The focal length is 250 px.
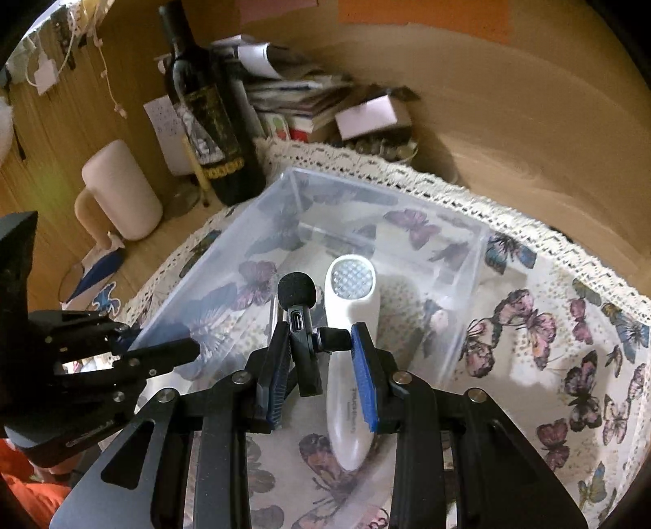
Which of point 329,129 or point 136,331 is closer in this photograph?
point 136,331

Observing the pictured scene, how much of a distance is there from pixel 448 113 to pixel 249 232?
0.891ft

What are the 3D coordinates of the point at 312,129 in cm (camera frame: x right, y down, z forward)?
(-0.7, -16.0, 25.3)

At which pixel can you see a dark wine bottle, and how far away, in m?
[212, 122], 0.222 m

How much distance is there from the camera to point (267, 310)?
0.678ft

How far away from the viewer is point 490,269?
19.7 cm

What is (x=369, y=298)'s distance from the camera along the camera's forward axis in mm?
159

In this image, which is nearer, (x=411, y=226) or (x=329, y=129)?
(x=411, y=226)

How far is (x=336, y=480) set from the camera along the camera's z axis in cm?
12.3

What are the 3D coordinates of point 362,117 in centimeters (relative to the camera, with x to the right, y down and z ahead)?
(4.8, -16.9, 23.9)

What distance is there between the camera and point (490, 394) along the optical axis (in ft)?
0.45

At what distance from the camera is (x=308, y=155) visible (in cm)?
28.0

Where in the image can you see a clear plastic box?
(228, 261)

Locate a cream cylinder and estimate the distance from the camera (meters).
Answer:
(122, 187), 0.252 meters

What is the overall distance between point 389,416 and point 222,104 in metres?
0.30

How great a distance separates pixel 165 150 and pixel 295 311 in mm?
384

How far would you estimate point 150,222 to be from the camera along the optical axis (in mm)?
316

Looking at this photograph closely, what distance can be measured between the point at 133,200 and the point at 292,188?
0.26m

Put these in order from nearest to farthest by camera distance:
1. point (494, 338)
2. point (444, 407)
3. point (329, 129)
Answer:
point (444, 407), point (494, 338), point (329, 129)

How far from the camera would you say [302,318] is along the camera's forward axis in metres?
0.12
